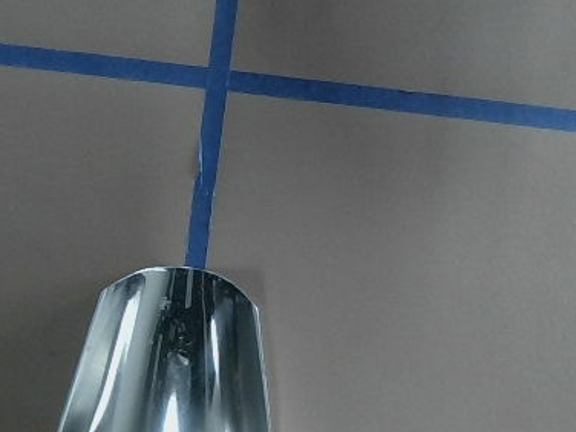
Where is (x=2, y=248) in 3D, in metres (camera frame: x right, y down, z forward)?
(-0.134, 0.015, 0.327)

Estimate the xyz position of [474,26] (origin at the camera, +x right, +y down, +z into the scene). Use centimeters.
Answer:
(8.6, -8.8, 34.1)

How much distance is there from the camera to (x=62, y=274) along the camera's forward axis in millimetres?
328

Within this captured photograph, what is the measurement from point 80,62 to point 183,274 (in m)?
0.110

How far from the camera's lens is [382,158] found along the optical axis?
0.337 metres

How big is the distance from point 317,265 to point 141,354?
91mm

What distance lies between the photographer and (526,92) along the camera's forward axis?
1.119 ft

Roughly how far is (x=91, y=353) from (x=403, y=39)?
0.667ft

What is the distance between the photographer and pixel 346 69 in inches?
13.29

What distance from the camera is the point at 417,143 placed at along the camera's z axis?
0.338 meters

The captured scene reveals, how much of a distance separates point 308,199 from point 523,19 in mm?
130

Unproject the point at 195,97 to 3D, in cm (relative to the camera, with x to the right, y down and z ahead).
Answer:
(-4.3, -5.5, 33.4)

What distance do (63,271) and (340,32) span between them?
171 mm

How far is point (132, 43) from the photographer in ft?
1.093

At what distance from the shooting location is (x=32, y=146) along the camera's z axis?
329 mm

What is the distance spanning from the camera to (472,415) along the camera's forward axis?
1.094 feet

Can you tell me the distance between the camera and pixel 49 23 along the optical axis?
1.089 ft

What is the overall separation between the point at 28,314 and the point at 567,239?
256 millimetres
